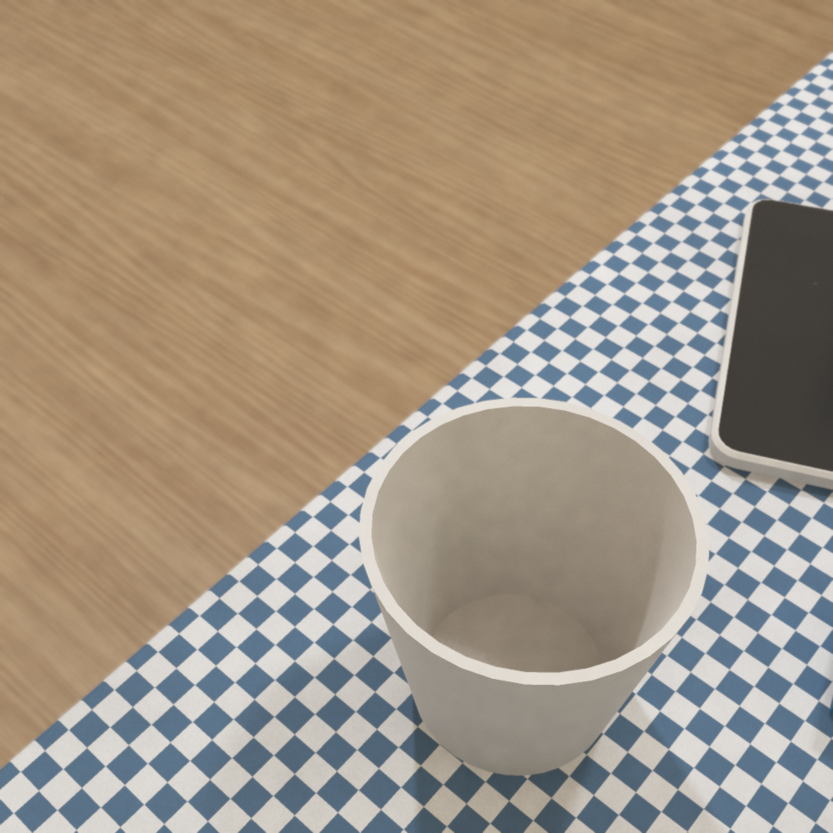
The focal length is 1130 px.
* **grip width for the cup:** 8 centimetres
